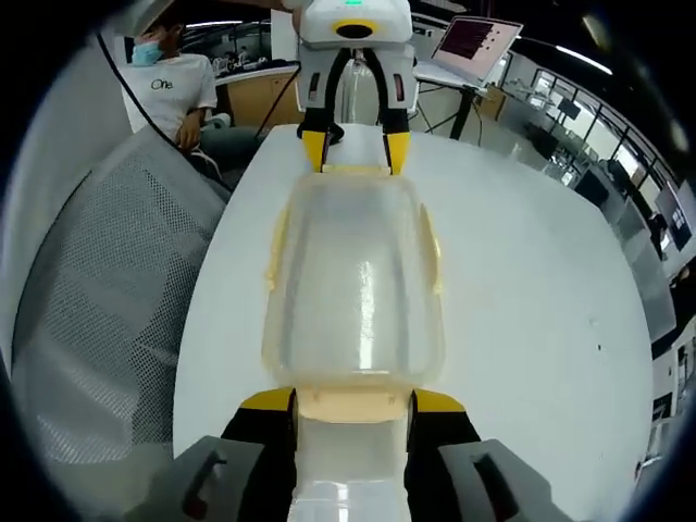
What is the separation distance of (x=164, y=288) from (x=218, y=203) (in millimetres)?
140

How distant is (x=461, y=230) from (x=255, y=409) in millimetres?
294

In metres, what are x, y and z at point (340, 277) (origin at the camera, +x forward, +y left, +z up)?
(0.203, 0.008, 0.000)

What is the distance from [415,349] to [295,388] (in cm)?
11.8

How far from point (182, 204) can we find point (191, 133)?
0.63 m

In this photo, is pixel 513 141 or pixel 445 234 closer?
pixel 445 234

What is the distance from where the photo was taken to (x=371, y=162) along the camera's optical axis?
33.3 cm

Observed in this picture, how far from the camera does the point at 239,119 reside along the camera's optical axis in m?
1.27

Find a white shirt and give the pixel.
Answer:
[179, 87]

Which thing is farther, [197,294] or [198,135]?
[198,135]

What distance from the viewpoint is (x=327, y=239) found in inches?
8.47

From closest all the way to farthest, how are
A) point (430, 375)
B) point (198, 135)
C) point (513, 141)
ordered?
point (430, 375) → point (198, 135) → point (513, 141)

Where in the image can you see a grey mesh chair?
(97,315)

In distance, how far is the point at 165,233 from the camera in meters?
0.20

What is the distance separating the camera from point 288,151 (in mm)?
342

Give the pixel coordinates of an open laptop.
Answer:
[479,38]

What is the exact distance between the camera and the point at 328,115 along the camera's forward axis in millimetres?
158

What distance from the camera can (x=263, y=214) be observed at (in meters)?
0.26

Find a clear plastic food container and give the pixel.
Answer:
(352, 294)

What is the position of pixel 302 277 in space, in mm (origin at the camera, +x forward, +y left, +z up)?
(208, 43, 0)

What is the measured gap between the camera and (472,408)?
166 millimetres
